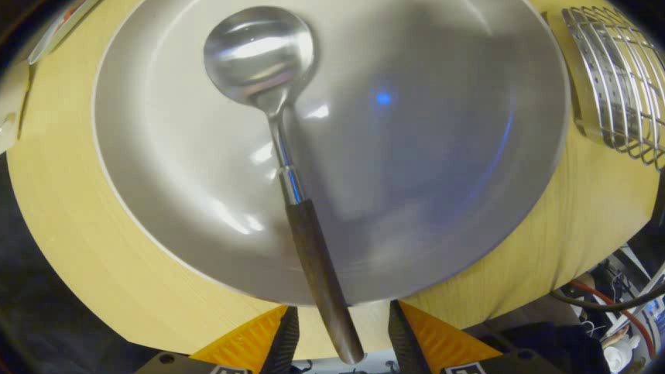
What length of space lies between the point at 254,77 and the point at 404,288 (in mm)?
127

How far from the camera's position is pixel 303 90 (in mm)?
107

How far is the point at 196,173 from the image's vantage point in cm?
11.9

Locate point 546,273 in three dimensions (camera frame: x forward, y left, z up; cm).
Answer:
(12.9, -16.0, -6.9)

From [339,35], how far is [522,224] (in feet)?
0.508

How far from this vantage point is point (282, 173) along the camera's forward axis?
0.099m

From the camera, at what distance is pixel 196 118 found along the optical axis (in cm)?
11.0

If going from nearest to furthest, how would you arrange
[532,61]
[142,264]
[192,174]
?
[532,61], [192,174], [142,264]

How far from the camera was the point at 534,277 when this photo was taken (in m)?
0.132

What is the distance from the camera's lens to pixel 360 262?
0.402ft

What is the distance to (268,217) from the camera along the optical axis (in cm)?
12.6

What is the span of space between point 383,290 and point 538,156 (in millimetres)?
99

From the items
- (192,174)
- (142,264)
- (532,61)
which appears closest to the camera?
(532,61)

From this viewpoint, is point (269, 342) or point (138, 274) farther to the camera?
point (138, 274)

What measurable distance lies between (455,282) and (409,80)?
0.465 ft

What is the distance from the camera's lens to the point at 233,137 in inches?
4.46

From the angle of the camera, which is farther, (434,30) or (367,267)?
(367,267)

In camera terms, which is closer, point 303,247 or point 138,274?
point 303,247

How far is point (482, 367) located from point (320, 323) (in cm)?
14.4

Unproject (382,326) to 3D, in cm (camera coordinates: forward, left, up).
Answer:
(16.6, -3.8, -12.3)

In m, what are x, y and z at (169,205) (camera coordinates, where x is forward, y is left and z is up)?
(0.114, 0.086, -0.009)

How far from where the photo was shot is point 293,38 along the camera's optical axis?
0.299 ft

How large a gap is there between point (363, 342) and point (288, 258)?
129 millimetres
